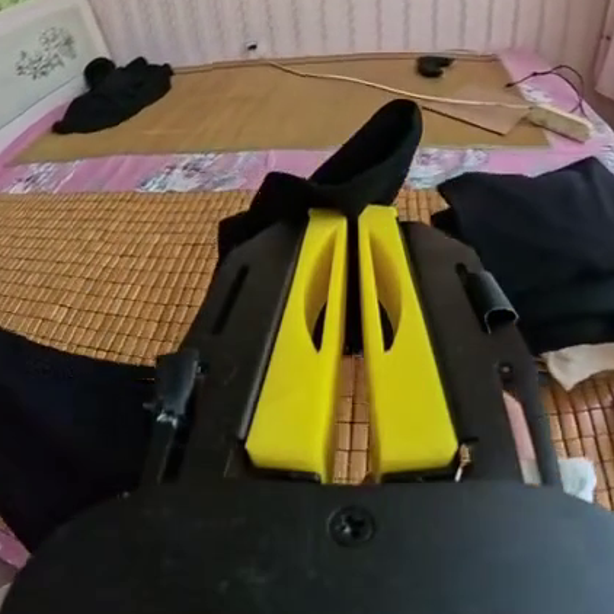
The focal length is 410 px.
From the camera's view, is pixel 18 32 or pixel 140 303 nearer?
pixel 140 303

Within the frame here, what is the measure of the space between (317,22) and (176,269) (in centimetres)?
136.6

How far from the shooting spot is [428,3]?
1345 millimetres

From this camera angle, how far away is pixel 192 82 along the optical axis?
5.027 ft

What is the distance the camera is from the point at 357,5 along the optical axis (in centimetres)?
140.5

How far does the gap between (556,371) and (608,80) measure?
65.22 inches

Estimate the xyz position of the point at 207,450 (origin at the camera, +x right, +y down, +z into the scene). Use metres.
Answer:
(-0.017, 0.024, 0.067)

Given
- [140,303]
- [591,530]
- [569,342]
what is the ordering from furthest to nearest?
[140,303] > [569,342] > [591,530]

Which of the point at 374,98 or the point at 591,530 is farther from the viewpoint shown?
the point at 374,98

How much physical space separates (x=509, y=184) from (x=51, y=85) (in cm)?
187.1

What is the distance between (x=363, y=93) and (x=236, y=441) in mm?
1426

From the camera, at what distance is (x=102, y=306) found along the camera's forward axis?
2.540 ft

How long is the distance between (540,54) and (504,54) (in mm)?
220

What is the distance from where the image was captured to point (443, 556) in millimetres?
48

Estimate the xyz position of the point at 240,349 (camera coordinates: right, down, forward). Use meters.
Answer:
(-0.013, 0.008, 0.080)

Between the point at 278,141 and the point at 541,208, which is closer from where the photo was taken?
the point at 541,208

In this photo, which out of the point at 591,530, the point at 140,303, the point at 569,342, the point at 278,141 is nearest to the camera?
the point at 591,530

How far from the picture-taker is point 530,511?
0.162 feet

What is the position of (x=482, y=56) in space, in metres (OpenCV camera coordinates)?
(0.737, -1.037, 1.393)

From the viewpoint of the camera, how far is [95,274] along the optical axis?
837 millimetres

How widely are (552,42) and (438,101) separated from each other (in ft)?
2.800

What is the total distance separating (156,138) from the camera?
4.014ft

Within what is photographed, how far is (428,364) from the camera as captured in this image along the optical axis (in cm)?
7.4
